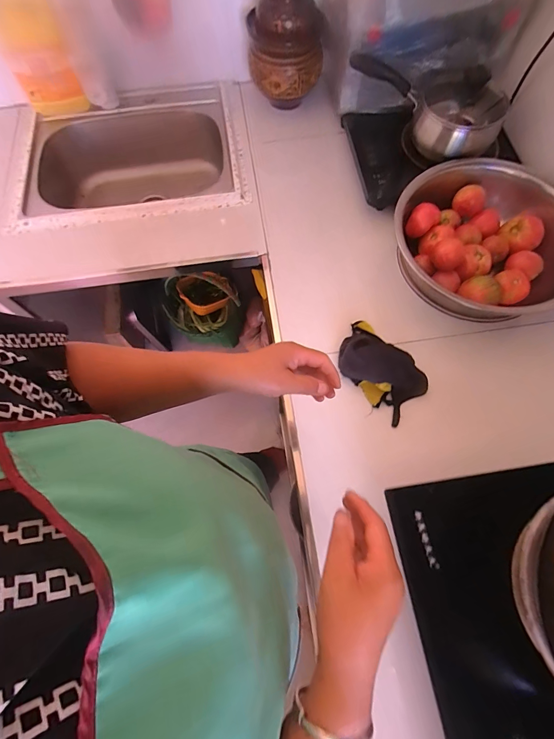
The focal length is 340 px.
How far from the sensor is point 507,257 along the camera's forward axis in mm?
696

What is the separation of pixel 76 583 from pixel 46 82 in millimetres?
1248

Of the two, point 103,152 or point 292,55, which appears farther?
point 103,152

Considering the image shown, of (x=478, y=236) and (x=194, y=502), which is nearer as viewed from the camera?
(x=194, y=502)

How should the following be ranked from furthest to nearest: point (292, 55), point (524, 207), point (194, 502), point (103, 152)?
1. point (103, 152)
2. point (292, 55)
3. point (524, 207)
4. point (194, 502)

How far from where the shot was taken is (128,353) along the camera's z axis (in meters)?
0.362

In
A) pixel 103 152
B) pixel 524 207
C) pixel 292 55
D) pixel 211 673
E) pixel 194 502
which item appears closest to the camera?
pixel 211 673

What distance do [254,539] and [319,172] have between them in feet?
3.430

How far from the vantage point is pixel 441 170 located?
28.43 inches

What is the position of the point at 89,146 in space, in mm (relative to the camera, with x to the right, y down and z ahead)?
(-587, -696, 1078)

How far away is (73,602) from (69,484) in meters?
0.049

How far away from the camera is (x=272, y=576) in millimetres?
326

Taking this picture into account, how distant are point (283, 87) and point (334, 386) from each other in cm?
87.0

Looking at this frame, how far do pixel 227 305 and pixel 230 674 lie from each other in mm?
1242

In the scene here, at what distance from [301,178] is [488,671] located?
46.62 inches

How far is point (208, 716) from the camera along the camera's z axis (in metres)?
0.155

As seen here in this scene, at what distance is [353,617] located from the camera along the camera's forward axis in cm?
26.4

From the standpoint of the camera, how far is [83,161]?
109.8 centimetres

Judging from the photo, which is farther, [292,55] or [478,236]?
[292,55]

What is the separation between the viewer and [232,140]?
90.5 cm

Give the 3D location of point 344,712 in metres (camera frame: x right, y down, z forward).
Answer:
(0.047, 0.237, 0.238)

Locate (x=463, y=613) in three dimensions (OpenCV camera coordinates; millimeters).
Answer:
(310, 406, 572)

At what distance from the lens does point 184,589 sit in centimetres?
16.4
